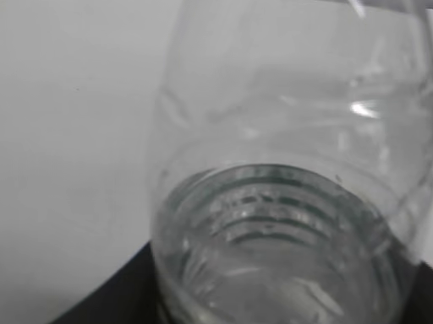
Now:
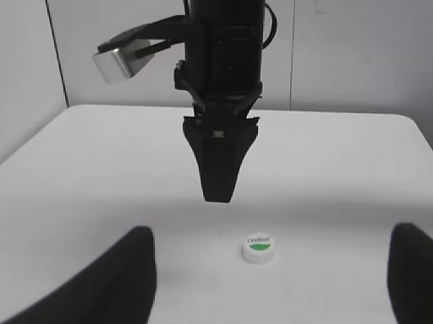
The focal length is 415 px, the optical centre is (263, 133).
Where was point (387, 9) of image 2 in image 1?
out of view
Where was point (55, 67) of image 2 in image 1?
out of view
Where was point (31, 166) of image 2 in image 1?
[28, 7]
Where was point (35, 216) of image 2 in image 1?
[27, 44]
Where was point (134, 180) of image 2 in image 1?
[145, 29]
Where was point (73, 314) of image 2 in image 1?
on the gripper
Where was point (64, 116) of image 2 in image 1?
out of view
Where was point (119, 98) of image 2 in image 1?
out of view
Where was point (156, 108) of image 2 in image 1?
out of view
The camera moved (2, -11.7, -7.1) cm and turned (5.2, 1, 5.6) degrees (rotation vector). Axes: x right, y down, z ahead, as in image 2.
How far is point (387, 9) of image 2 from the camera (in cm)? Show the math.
In image 1: out of view, so can't triangulate
Estimated depth ≈ 65.3 cm
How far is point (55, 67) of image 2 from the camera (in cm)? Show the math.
In image 1: out of view, so can't triangulate
Estimated depth ≈ 69.2 cm
